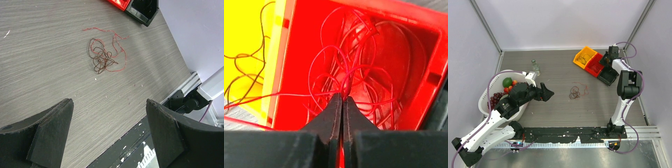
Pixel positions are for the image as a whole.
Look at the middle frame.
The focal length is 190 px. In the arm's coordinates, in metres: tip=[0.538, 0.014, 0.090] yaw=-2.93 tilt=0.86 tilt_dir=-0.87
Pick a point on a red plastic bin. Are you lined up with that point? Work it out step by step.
Red plastic bin: at (375, 0)
Going straight down, the gripper lands at: (372, 85)
Offset right in the image: about 0.029 m
Offset up in the image: about 0.067 m
Image right, in the arm's axes = (cos(yaw), sin(yaw)) = (cos(-2.93), sin(-2.93)) = (-0.978, -0.210)
Image up, in the arm's axes = (-sin(yaw), cos(yaw)) = (0.210, -0.978)
Move = offset right * image right + offset up * image up = 0.029 * (-0.978, -0.210) + 0.067 * (0.210, -0.978) = (-0.014, -0.072) m
Goal = tip + move = (0.538, 0.014) + (-0.014, -0.072) = (0.524, -0.058) m
Distance to move = sqrt((-0.014)^2 + (-0.072)^2) = 0.073 m
Lined up (within 0.02 m)? 0.073 >= 0.02, so no
